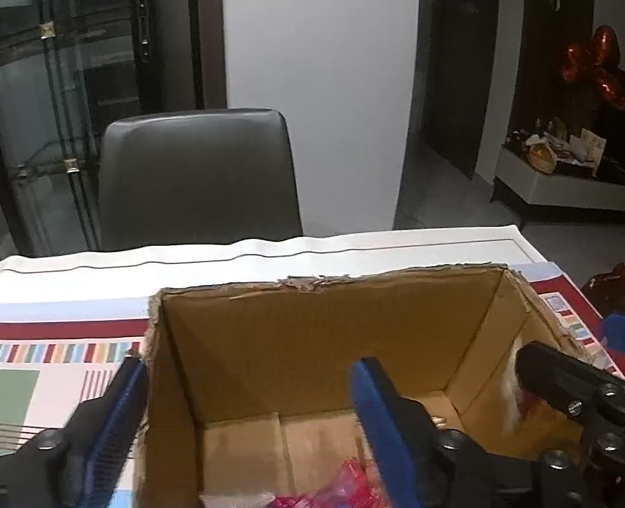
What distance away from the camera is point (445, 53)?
2741 millimetres

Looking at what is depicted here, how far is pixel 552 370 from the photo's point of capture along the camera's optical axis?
112mm

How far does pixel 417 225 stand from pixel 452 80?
151.9 cm

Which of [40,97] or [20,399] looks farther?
[40,97]

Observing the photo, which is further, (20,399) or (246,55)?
(246,55)

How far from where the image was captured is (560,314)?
0.44 m

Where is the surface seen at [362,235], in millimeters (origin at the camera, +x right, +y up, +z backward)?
(72, 27, -555)

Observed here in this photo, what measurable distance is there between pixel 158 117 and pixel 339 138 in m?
0.67

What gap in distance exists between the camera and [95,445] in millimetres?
71

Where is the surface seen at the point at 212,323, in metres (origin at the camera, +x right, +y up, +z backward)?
(-0.058, -0.041, -0.217)

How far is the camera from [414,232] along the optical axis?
1.873 feet

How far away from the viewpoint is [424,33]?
9.458ft

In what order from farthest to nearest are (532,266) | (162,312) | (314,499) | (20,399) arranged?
(532,266) > (20,399) > (314,499) > (162,312)

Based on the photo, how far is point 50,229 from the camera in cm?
131.6

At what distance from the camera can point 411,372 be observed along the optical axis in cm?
29.2

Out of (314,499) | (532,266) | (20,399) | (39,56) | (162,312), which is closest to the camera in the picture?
(162,312)

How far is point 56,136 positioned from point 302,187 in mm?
896

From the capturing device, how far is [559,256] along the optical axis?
191.6cm

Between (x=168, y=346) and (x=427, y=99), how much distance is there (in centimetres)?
349.3

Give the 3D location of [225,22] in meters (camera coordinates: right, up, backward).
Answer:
(-0.221, 0.659, -0.937)

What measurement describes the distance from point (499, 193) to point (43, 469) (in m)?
2.67

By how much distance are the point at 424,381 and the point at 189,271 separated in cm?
30.4

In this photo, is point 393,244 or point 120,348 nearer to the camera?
point 120,348
